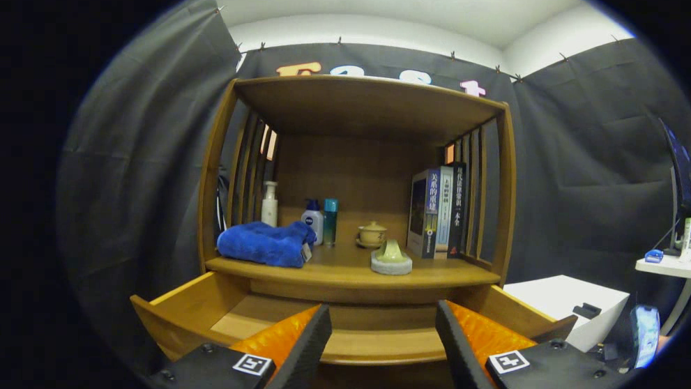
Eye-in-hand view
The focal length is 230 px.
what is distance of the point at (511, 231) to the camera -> Roughly 33.0 centimetres.
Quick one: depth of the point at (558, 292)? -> Maybe 39.3 centimetres.
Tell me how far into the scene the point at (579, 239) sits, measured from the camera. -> The camera is 63.5 centimetres from the point at (579, 239).
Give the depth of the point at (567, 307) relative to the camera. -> It's about 28.7 centimetres away.
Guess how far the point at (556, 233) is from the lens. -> The camera is 78.1 centimetres from the point at (556, 233).
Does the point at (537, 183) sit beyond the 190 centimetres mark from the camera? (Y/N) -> N
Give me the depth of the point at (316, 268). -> The camera is 40.0 centimetres from the point at (316, 268).
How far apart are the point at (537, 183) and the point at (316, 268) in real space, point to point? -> Straight line: 129.1 centimetres.
